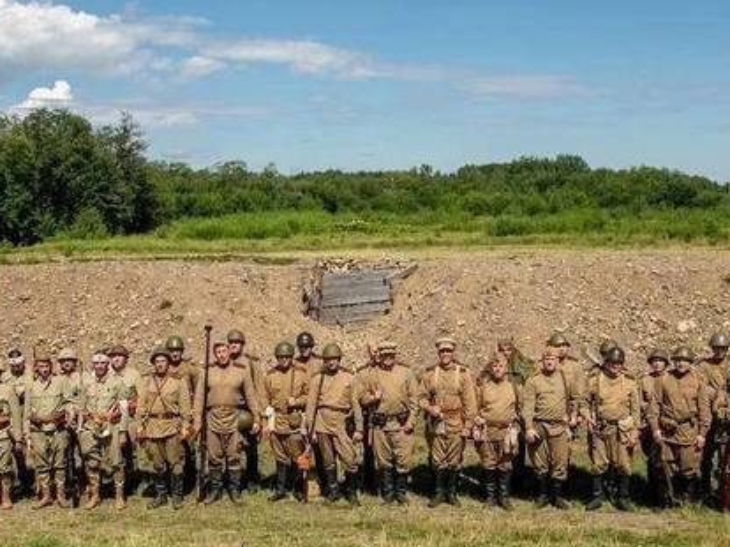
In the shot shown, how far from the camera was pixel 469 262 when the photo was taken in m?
22.6

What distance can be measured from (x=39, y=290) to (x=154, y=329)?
3.35m

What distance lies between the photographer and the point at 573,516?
424 inches

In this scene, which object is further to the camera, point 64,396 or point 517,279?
point 517,279

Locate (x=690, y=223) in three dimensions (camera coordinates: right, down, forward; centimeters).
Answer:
(1014, -155, 3201)

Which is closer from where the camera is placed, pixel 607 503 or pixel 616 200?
pixel 607 503

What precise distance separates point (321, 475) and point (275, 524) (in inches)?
69.1

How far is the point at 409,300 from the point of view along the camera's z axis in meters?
21.0

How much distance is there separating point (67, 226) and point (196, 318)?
14706 millimetres

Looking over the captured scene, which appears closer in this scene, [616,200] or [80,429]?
[80,429]

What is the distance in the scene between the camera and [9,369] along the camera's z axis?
12014 millimetres

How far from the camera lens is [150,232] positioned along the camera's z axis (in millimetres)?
35178

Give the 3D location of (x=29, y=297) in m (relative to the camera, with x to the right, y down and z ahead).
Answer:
(-6.74, 0.49, 20.83)

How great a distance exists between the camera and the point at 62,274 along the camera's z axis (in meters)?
21.7

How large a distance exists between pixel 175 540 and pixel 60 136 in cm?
2580

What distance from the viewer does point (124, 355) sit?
11675 millimetres

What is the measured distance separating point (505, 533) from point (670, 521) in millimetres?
1958

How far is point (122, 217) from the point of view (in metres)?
34.9

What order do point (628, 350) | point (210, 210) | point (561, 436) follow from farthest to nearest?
point (210, 210)
point (628, 350)
point (561, 436)

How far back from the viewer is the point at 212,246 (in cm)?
2895

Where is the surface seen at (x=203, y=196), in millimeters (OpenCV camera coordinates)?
(-7224, -3400, 46640)

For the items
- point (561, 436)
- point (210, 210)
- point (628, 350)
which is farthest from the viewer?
point (210, 210)

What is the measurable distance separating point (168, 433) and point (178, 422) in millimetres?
163
